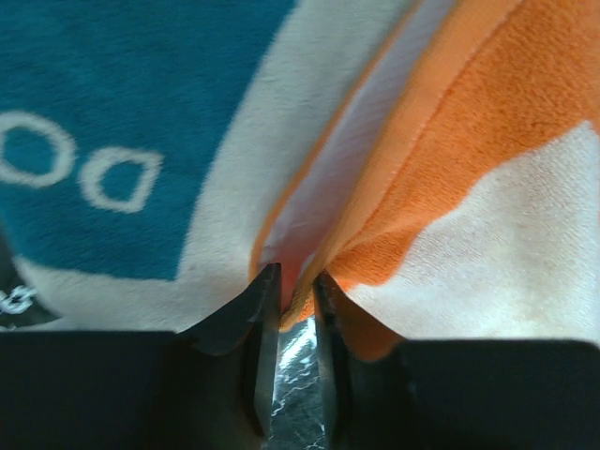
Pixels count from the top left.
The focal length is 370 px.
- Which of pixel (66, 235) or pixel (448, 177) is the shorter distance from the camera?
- Pixel (66, 235)
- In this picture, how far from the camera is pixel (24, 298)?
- 18.2 cm
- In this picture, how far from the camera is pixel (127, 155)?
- 12.1 cm
